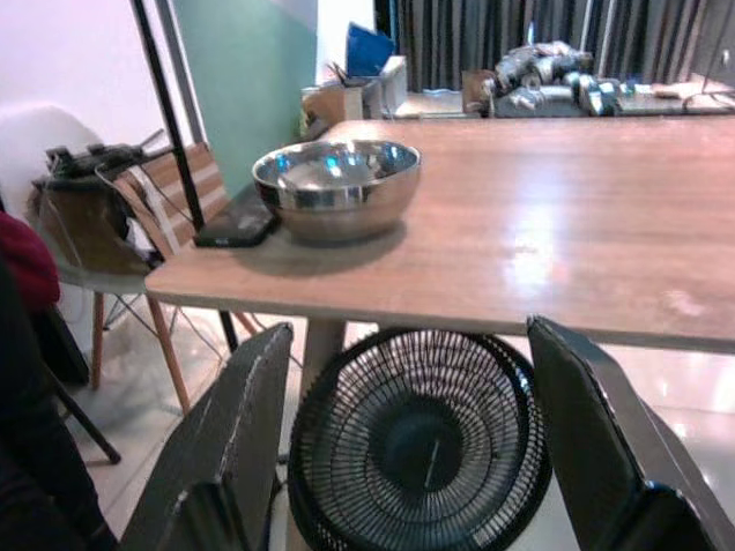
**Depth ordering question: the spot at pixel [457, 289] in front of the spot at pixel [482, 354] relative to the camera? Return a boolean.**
True

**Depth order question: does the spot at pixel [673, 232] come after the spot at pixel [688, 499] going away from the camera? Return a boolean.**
True

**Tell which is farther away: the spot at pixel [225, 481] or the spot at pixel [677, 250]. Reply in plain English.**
It's the spot at pixel [677, 250].

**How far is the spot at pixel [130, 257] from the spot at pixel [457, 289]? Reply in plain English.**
My estimate is 845 mm.

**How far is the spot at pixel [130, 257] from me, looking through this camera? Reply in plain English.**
I'd estimate 1000 mm.

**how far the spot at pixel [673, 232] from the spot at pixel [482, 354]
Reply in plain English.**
Just about 255 mm.

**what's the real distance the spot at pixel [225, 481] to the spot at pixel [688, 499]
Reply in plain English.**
Roughly 63 mm in a straight line.

